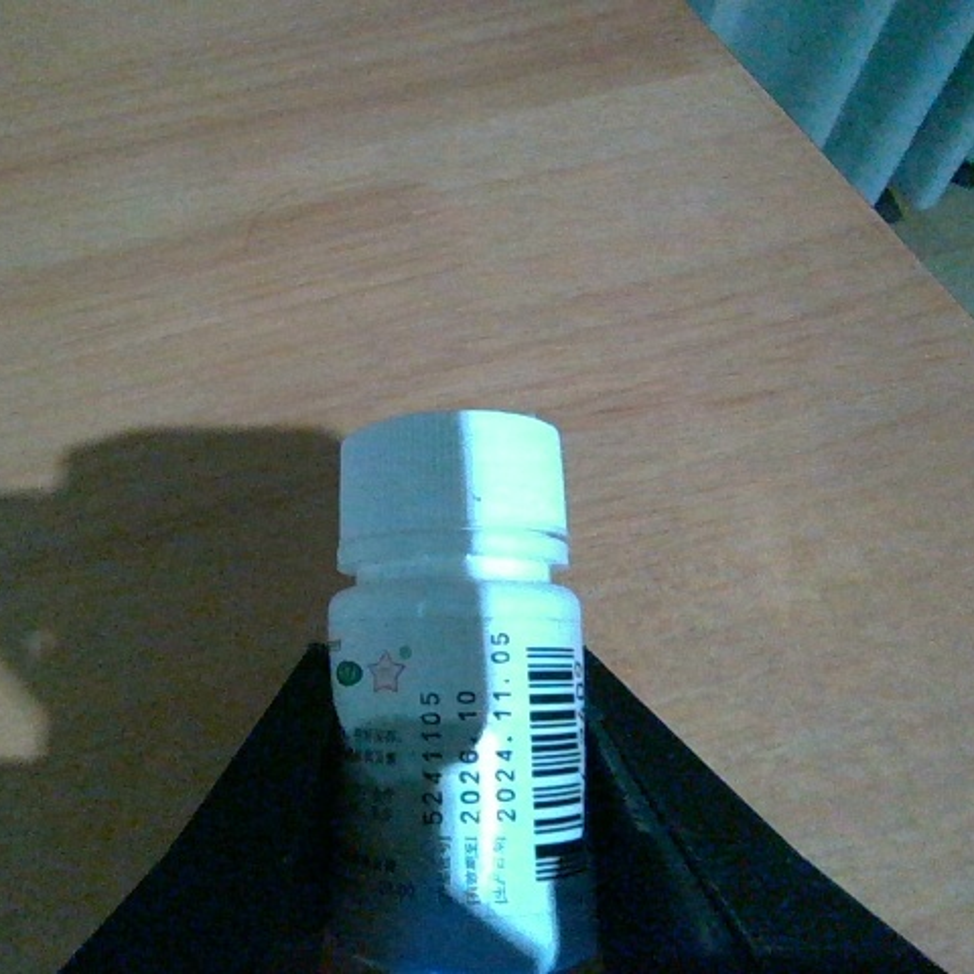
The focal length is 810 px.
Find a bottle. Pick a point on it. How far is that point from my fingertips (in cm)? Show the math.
Where the fingertips would meet: pixel (441, 678), depth ≈ 10.0 cm
Bottle: pixel (461, 863), depth ≈ 7.3 cm
Ahead = object depth - fingertip depth = 7.3 - 10.0 = -2.7 cm
Right of the fingertips ≈ 0.0 cm
Down from the fingertips ≈ 1.1 cm
Straight-line distance = sqrt(ahead^2 + right^2 + down^2) = sqrt((-2.7)^2 + 0.0^2 + 1.1^2) = 2.9 cm
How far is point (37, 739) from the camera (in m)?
0.113
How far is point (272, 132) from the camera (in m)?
0.183
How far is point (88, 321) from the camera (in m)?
0.154
